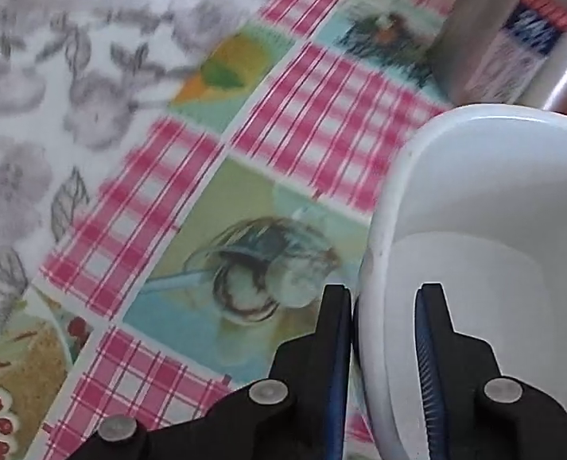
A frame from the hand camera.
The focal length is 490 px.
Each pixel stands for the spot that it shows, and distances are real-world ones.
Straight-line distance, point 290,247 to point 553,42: 212 mm.
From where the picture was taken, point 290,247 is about 265 mm away.
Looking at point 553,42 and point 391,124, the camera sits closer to point 553,42.
